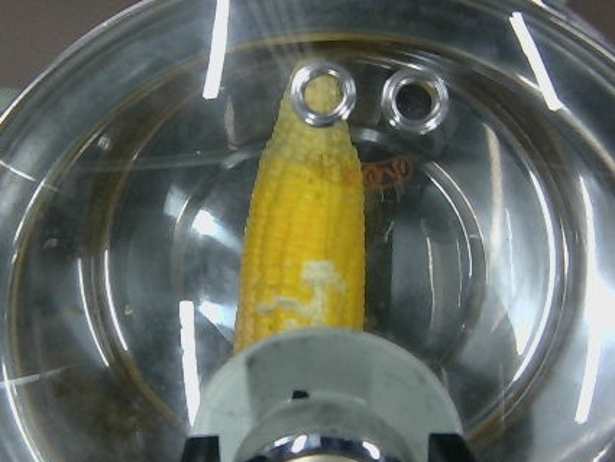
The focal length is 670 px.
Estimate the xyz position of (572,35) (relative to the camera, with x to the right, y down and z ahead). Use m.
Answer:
(0.069, -0.051, 0.179)

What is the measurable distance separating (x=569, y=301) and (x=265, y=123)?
13.9 centimetres

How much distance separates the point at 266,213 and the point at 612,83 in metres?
0.11

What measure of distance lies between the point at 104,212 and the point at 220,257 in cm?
5.8

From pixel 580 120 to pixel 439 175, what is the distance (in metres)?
0.09

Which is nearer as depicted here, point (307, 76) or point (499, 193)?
point (307, 76)

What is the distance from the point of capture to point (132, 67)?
0.606 ft

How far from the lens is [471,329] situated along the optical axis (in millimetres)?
295

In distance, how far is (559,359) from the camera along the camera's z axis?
274 mm

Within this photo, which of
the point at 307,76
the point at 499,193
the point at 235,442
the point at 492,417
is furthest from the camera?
the point at 492,417

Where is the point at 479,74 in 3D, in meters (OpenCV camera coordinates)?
(0.048, -0.044, 0.192)

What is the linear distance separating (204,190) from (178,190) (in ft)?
0.04

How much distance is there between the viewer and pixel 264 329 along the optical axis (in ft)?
0.79

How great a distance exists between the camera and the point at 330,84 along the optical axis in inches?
9.07

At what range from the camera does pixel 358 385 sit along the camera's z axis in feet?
0.52

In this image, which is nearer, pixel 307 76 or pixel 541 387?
pixel 307 76

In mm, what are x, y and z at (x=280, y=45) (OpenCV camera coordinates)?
(-8, -52, 188)

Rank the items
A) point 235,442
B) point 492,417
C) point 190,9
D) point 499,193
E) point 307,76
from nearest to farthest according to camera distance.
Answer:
1. point 235,442
2. point 190,9
3. point 307,76
4. point 499,193
5. point 492,417

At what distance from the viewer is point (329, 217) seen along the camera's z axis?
9.15 inches

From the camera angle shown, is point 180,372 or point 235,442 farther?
point 180,372

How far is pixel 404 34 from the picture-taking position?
7.22 inches

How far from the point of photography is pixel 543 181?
26.0cm

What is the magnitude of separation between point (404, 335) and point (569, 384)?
6.9 cm
